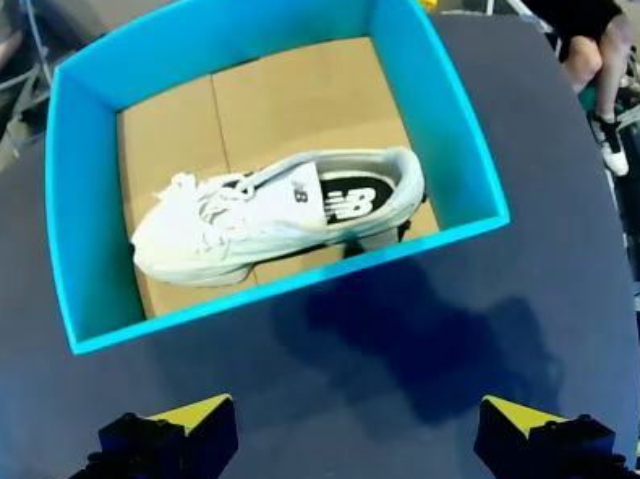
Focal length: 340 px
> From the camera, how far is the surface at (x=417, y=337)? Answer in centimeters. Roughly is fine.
approximately 36 cm
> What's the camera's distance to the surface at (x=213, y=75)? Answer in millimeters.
approximately 392 mm
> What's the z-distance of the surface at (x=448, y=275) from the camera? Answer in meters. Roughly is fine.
approximately 0.37 m
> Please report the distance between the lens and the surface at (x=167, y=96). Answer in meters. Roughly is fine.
approximately 0.39 m
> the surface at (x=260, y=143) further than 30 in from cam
nope
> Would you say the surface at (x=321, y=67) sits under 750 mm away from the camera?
yep
